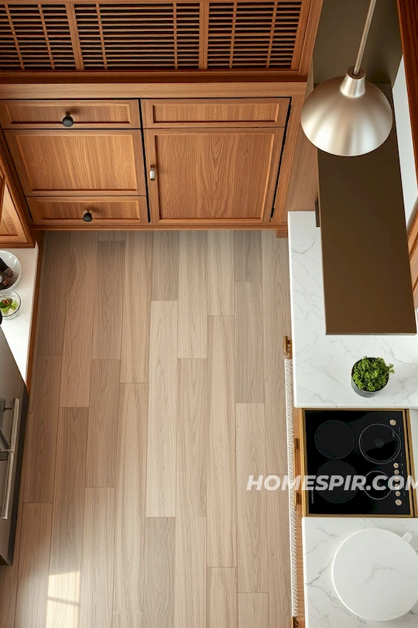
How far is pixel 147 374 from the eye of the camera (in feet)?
10.4

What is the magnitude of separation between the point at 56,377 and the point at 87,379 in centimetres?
14

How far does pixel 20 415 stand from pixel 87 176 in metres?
1.06

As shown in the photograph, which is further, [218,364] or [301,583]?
[218,364]

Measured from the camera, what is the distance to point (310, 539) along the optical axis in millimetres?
2443

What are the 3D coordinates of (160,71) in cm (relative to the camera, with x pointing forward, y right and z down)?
(242, -17, -86)

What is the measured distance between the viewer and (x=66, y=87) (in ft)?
8.07

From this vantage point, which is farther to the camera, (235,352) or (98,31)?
(235,352)

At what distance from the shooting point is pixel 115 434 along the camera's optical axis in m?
3.06

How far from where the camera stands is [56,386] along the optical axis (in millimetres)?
3146

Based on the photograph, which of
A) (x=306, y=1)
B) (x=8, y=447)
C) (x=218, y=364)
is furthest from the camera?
(x=218, y=364)

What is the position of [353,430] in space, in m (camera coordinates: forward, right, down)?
(2.65, 0.55, 0.45)

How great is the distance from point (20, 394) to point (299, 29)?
181 cm

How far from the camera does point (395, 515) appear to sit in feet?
8.26

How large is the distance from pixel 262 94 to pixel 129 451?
1.60 m

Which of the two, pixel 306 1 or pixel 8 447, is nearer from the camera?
pixel 306 1

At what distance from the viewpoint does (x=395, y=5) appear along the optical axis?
202 centimetres

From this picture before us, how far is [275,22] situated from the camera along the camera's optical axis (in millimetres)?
2268

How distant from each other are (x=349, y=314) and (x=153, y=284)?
1626 mm

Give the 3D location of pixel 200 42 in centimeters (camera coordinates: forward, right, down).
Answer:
(233, -3, -93)

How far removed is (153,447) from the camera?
9.97 feet

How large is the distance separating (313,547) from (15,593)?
48.9 inches

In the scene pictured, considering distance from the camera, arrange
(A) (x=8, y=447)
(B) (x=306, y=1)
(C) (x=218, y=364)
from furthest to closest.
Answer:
(C) (x=218, y=364) → (A) (x=8, y=447) → (B) (x=306, y=1)
